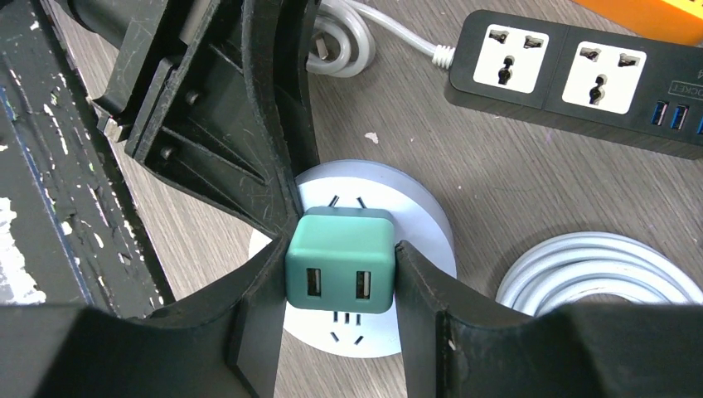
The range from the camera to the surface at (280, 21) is 16.4 cm.
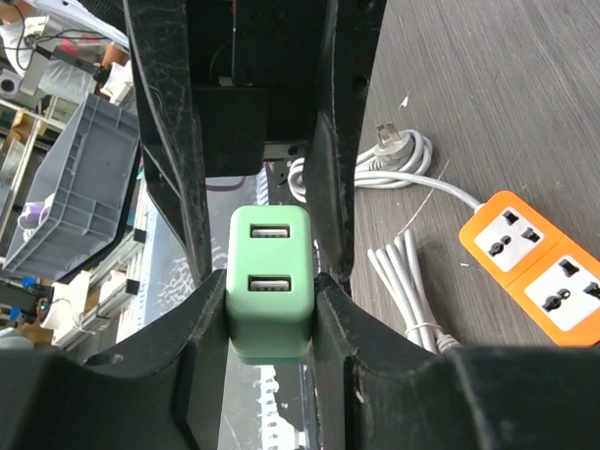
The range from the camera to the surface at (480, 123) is 36.7 cm.
